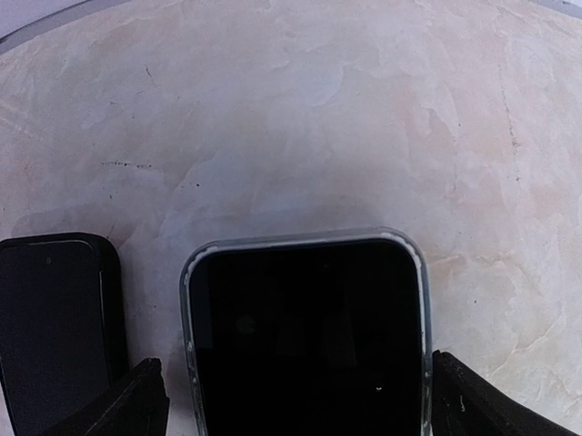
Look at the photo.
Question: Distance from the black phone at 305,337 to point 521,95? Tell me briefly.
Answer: Straight-line distance, point 521,95 to the black phone at 305,337: 13.5cm.

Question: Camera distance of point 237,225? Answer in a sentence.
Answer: Measured from the camera, point 237,225 is 10.8cm away.

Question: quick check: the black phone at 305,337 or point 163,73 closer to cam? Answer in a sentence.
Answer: The black phone at 305,337 and point 163,73 differ in depth, and the closer of them is the black phone at 305,337.

